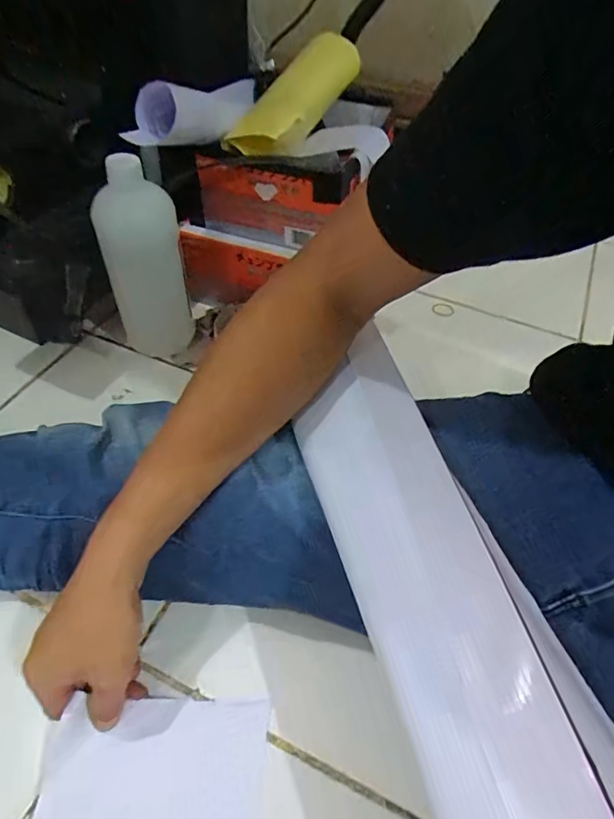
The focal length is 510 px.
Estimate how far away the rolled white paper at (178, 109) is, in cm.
58.3
